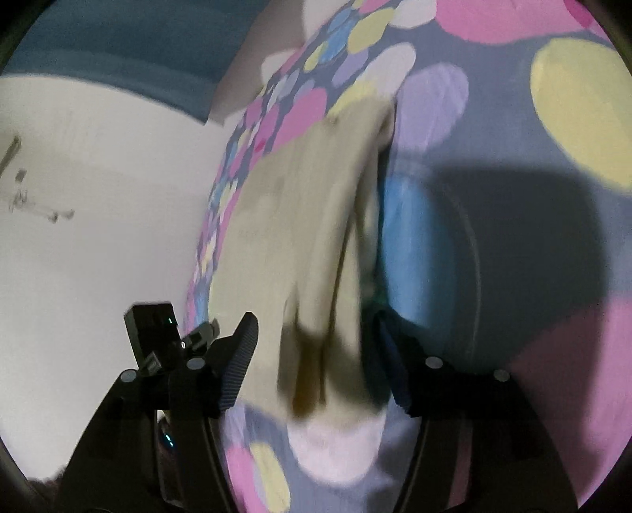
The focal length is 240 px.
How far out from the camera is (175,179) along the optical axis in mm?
1065

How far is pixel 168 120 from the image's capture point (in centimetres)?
72.2

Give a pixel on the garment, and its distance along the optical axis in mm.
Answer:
(300, 221), 161 mm

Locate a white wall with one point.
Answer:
(99, 197)

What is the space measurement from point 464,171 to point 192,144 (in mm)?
1063

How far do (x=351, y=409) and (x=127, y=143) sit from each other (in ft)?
4.173

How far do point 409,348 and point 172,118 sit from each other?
1040 mm

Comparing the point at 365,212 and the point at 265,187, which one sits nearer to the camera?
the point at 365,212

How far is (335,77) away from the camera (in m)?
0.271

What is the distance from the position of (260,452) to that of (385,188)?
0.235 m

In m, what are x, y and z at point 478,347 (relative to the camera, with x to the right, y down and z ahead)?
(0.061, 0.035, 0.072)

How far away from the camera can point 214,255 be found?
569mm

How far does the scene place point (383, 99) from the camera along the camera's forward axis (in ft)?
0.475

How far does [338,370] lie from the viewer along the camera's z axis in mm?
103

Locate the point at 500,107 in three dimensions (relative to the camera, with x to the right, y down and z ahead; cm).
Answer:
(9.6, -7.7, 8.1)

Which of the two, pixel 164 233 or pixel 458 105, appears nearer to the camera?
pixel 458 105

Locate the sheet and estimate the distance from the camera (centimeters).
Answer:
[512,221], 7.3 centimeters

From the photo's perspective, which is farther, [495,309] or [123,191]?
[123,191]

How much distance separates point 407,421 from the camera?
0.272 feet

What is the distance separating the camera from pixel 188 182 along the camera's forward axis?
1096 mm
